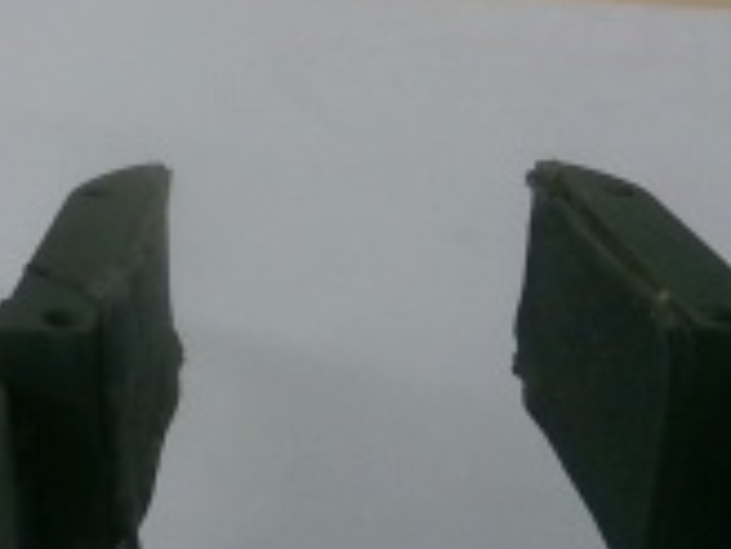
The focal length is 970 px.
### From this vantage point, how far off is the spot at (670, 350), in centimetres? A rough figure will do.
8 centimetres, roughly.

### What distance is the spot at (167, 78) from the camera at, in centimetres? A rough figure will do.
Maybe 30 centimetres.

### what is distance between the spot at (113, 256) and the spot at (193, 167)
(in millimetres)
Looks like 187 millimetres.

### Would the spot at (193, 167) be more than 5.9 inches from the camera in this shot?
Yes.

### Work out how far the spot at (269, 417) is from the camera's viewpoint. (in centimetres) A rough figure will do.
Around 21 centimetres.

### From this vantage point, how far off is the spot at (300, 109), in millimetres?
I'd estimate 286 millimetres.

